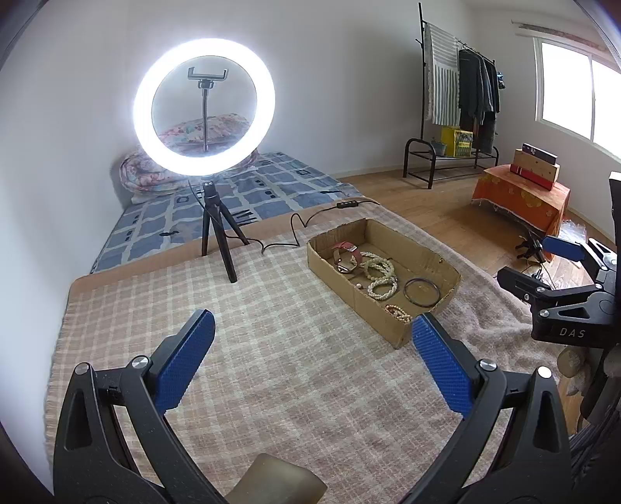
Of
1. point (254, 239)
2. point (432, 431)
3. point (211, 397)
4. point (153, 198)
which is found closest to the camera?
point (432, 431)

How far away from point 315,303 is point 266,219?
35.1cm

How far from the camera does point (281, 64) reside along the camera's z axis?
1.33 metres

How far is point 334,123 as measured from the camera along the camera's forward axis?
68.39 inches

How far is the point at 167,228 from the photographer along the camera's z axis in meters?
0.70

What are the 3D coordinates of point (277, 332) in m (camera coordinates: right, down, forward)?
(-0.054, 0.139, 0.361)

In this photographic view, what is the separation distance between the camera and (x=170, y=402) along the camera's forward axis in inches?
2.40

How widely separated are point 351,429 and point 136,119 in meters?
0.56

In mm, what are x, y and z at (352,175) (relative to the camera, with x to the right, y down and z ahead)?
(371, -618, 2058)

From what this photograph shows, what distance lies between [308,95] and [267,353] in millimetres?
1756

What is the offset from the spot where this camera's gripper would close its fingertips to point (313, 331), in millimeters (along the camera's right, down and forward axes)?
(5, 101, 227)

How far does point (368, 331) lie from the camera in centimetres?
35.1

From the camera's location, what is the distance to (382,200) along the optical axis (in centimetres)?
159.0

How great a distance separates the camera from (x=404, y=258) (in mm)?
470

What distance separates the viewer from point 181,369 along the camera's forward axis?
0.242ft

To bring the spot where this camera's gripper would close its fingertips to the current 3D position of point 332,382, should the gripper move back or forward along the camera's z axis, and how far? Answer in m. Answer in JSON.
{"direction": "forward", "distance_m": 0.153}

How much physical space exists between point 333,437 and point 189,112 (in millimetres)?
1716

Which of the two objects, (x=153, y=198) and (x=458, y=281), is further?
(x=153, y=198)

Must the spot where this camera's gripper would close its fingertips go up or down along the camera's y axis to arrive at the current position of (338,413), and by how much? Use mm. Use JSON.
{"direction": "down", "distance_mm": 177}

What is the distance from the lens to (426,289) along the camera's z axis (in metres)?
0.41

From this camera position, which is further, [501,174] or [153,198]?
[501,174]

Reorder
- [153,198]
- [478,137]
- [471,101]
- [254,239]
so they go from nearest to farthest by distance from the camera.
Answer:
[254,239] < [153,198] < [471,101] < [478,137]

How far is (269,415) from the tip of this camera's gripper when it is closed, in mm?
220

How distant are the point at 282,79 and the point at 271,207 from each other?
1.21 m

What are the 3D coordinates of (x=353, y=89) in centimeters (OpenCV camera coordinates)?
(34.4, -126.2, 163.5)

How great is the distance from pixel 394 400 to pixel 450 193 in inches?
75.18

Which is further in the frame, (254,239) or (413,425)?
(254,239)
